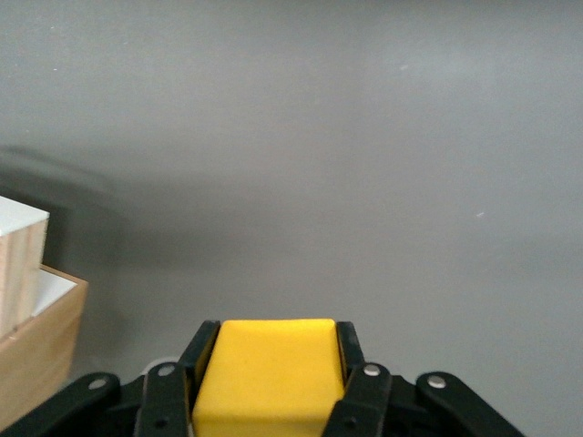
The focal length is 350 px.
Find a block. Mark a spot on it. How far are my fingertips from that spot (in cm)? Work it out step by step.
Where the fingertips would meet: at (270, 348), depth ≈ 16.4 cm
Block: at (271, 381), depth ≈ 11.9 cm
Forward = object depth − fingertip depth = 11.9 − 16.4 = -4.5 cm
Right of the fingertips ≈ 0.3 cm
Down from the fingertips ≈ -0.5 cm
Total distance = √(forward² + right² + down²) = √((-4.5)² + 0.3² + (-0.5)²) = 4.5 cm
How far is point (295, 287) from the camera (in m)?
0.627
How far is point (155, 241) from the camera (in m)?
0.614
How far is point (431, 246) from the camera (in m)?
0.582
